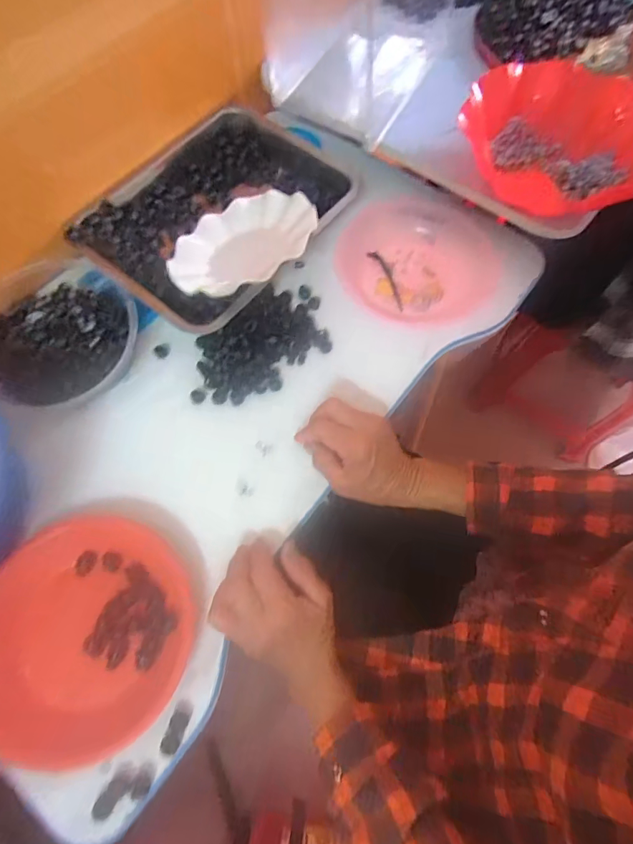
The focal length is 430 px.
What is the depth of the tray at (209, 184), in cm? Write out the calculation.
Endpoints: (129, 290), (291, 134)
Actual size ≈ 28.8 cm
Size in pixels = √((291 − 129)² + (290 − 134)²) = 225 px
Depth = focal length × actual size / size in pixels = 430 × 28.8 / 225 = 55.0 cm
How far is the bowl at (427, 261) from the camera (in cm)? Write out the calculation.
Endpoints: (335, 263), (500, 263)
Actual size ≈ 21.5 cm
Size in pixels = 500 − 335 = 165 px
Depth = focal length × actual size / size in pixels = 430 × 21.5 / 165 = 56.0 cm
